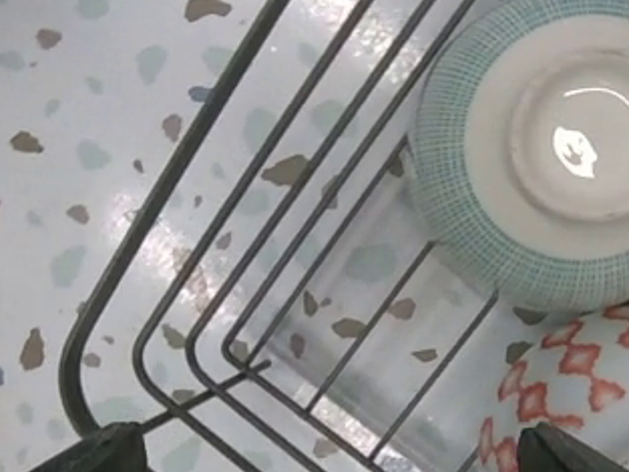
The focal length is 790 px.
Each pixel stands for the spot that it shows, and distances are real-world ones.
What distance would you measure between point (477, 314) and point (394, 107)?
0.285 ft

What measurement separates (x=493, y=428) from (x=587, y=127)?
107mm

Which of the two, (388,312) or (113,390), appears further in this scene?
(113,390)

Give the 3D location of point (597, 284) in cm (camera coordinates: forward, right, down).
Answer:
(24.6, 8.9, 1.5)

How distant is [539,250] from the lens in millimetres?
241

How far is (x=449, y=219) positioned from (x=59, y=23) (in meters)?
0.194

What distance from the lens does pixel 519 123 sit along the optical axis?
0.229m

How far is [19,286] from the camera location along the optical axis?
351 mm

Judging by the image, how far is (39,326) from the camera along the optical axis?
349mm

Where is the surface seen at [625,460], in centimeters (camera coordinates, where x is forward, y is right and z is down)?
(22.6, 9.3, 6.7)

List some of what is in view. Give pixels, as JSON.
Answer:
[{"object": "dish rack", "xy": [179, 380]}]

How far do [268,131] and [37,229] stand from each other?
0.111 metres

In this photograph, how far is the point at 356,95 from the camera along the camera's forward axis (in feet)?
1.053

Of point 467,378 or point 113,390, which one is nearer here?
point 467,378

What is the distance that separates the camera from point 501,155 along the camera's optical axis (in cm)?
23.8

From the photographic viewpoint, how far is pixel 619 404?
233mm

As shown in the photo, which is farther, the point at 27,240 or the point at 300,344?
the point at 27,240

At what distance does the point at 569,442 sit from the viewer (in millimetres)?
123
